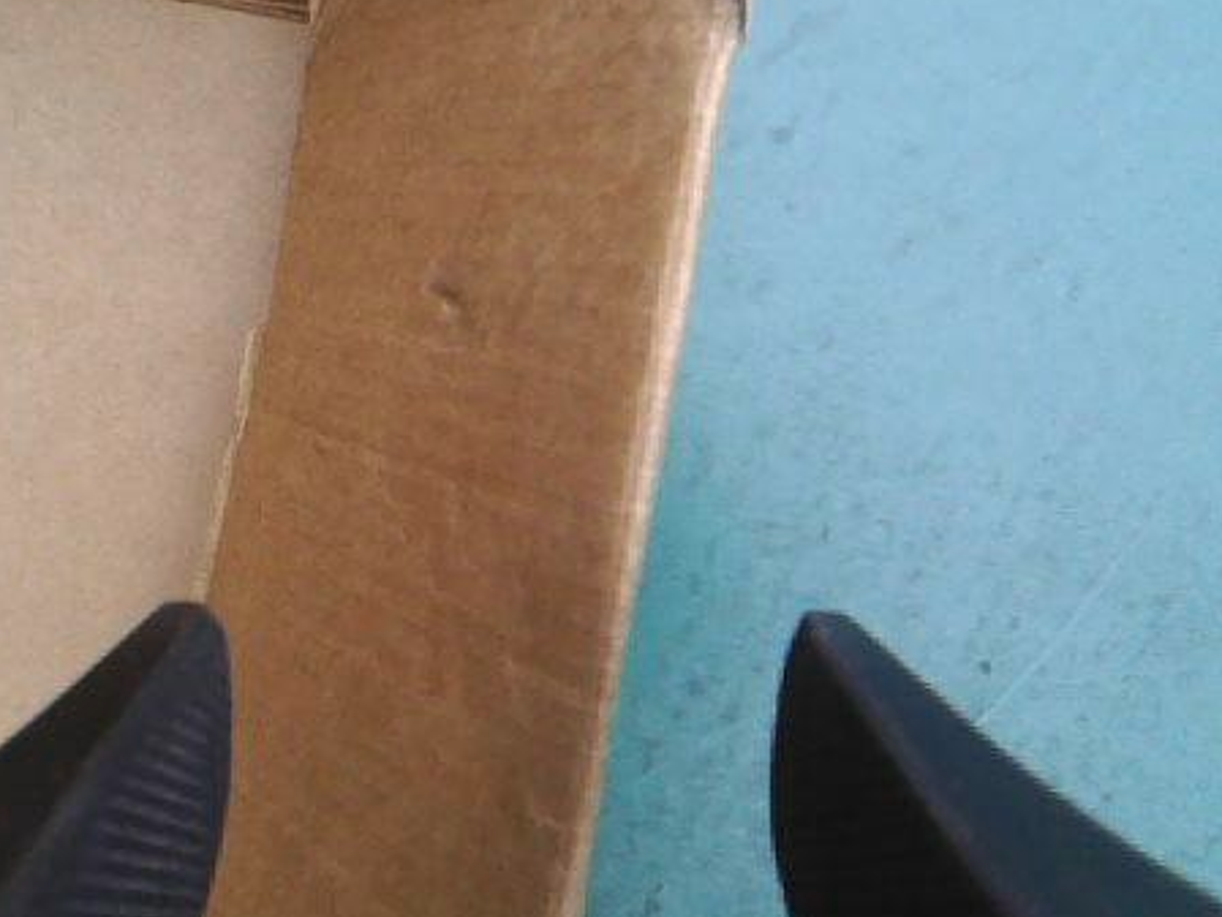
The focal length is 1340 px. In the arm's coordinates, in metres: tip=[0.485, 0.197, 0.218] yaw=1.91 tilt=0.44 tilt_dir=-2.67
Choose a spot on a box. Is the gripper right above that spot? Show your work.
Box: pixel (167, 170)
Where the gripper would land: (531, 576)
Offset right in the image ≈ -0.070 m
Offset up in the image ≈ 0.076 m
Image right, in the arm's axes = (cos(yaw), sin(yaw)) = (cos(1.91), sin(1.91)) = (-0.333, 0.943)
Image up, in the arm's axes = (-sin(yaw), cos(yaw)) = (-0.943, -0.333)
Move = offset right × image right + offset up × image up = -0.070 × (-0.333, 0.943) + 0.076 × (-0.943, -0.333) = (-0.048, -0.091) m
Goal = tip + move = (0.485, 0.197) + (-0.048, -0.091) = (0.437, 0.106) m
Length of the move = √((-0.048)² + (-0.091)²) = 0.103 m
Lined up (within 0.02 m)? 0.103 ≥ 0.02, so no
